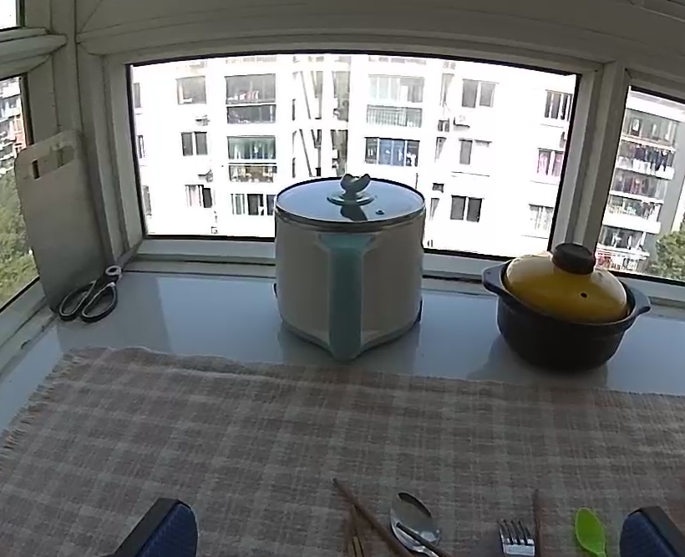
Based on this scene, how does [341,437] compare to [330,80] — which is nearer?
[341,437]

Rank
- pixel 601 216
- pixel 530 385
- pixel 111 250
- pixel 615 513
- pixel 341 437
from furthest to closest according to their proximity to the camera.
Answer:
pixel 111 250
pixel 601 216
pixel 530 385
pixel 341 437
pixel 615 513

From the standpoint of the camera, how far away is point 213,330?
0.611 metres

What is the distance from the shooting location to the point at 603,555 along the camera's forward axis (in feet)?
1.014

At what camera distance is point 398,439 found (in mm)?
441

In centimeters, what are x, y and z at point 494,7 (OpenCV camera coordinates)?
(16.4, -32.5, 52.9)

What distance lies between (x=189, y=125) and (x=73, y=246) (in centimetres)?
24.3

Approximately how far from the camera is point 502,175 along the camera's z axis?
0.681 metres

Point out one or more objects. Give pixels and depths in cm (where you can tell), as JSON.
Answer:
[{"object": "cutting board", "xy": [53, 208], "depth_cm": 63.7}, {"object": "checked cloth", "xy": [251, 434], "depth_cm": 44.8}, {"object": "glass lid", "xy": [384, 205]}, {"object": "yellow lid", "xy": [563, 304], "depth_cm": 49.7}]

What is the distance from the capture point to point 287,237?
1.777ft

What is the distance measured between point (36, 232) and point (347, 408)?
478 millimetres

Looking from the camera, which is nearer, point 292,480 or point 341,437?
point 292,480

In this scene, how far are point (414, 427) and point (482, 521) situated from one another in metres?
0.118

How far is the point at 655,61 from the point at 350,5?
37.2 cm

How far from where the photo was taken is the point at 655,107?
1.926 feet

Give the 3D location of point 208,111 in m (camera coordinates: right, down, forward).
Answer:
(-0.198, -0.247, 0.712)

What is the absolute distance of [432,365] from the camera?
21.40 inches

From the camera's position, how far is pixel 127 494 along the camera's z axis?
38.0cm
